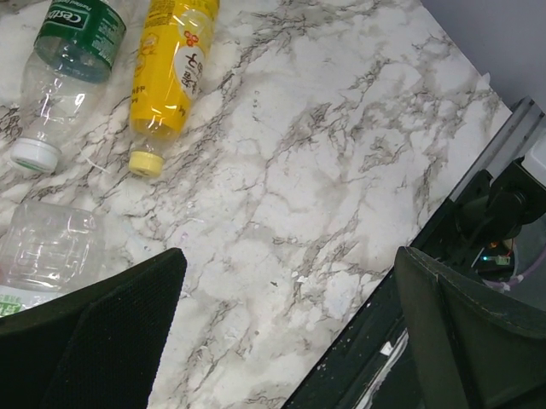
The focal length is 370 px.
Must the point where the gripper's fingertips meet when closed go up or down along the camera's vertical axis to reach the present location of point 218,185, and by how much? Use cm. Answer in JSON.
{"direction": "up", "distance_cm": 4.1}

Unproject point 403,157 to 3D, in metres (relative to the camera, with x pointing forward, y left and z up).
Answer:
(0.505, -0.184, 0.066)

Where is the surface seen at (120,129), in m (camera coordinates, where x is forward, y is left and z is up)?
(0.397, 0.156, 0.077)

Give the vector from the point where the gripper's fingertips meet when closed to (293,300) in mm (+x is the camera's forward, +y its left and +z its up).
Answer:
(254, -17, -84)

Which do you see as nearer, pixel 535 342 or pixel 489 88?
pixel 535 342

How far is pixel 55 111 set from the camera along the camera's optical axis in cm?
33.9

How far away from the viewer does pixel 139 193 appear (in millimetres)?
385

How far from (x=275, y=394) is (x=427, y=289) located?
31.3cm

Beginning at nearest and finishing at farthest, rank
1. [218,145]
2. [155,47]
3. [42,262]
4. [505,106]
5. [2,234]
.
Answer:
[42,262] → [2,234] → [155,47] → [218,145] → [505,106]

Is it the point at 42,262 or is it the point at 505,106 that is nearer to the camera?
the point at 42,262

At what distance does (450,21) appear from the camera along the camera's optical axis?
0.637 metres

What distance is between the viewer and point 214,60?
17.85 inches

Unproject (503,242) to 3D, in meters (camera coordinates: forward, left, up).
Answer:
(0.476, -0.315, -0.052)

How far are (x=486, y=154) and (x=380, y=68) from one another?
0.717 feet

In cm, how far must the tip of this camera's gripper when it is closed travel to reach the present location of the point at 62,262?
21.9

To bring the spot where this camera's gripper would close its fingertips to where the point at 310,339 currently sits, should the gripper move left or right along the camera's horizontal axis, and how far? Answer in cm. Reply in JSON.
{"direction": "right", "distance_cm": 3.4}

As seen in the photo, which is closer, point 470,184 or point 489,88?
point 470,184

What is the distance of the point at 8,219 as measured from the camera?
0.345m

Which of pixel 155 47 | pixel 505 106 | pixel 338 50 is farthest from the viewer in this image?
pixel 505 106

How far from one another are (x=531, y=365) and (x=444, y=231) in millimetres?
468

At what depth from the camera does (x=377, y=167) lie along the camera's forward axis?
0.486 m

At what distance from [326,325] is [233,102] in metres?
0.279

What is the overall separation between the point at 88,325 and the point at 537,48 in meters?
0.733

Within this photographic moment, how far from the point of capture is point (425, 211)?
49.1 cm

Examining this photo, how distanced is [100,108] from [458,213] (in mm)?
455

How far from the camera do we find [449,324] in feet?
0.304

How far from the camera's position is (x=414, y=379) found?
1.358 feet
